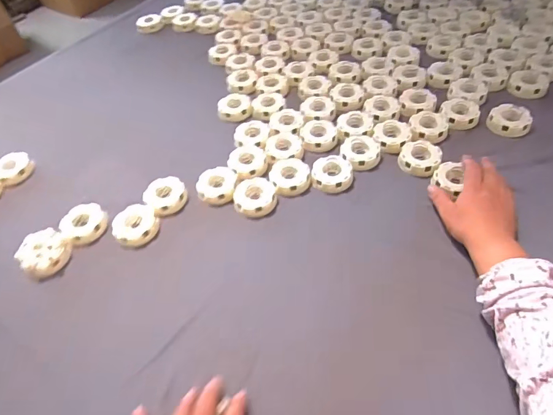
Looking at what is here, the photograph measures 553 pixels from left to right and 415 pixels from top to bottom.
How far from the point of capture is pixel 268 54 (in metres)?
0.913

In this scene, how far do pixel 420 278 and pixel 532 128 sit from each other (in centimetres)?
37.7

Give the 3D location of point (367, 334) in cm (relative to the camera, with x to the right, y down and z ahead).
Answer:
(12.3, 17.2, 54.0)

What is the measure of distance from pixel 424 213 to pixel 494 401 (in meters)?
0.254

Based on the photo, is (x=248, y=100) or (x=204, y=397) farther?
(x=248, y=100)

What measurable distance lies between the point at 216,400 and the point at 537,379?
316mm

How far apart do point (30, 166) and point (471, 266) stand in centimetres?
75.4

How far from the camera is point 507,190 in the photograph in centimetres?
56.8

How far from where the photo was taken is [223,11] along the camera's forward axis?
1.048 metres

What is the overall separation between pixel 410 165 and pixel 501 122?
0.193m

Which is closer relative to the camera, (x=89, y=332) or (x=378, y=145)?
(x=89, y=332)

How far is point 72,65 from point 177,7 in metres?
0.341

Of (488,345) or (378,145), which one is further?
(378,145)

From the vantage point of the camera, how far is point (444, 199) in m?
0.572

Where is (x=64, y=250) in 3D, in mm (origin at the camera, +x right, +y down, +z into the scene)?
(-319, 64, 599)

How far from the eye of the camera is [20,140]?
2.591ft

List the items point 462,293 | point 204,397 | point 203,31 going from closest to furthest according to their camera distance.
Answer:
point 204,397
point 462,293
point 203,31

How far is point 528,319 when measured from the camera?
1.298 ft

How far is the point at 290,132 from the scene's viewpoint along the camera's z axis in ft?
2.353

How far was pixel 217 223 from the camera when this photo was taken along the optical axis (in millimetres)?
631

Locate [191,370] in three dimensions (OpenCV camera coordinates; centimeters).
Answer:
(-10.2, 19.7, 48.0)

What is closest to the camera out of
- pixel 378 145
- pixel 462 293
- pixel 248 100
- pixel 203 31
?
pixel 462 293

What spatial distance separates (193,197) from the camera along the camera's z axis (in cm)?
64.9
